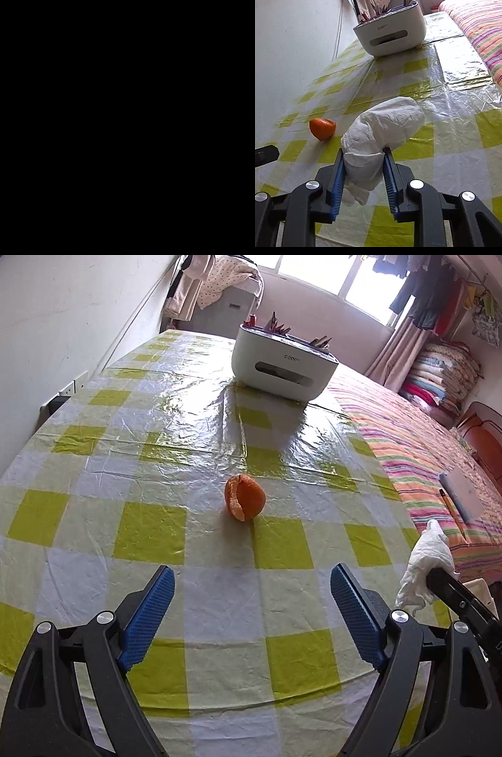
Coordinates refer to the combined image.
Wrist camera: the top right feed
Determine whether the crumpled tissue at [380, 126] is positioned at a distance of less than 270 millimetres from the camera.
yes
Need depth of the spot at [406, 15] from the camera. No need to be exact. Tell me briefly.
369 millimetres from the camera.
how far apart the spot at [376, 123] and the crumpled tissue at [380, 126]
No need to be exact. Tell me briefly.
Approximately 3 millimetres.
Camera-to-spot at [335, 147] range? No need to be exact. Tell me briefly.
260 millimetres or so.
Tell me the distance from the camera to the spot at [376, 123]. No need to be exact. Tell me briefly.
The spot at [376, 123] sits about 119 millimetres away.
what depth is the spot at [258, 16] at
No need to be exact. Tell me briefly.
I'd say 558 millimetres.
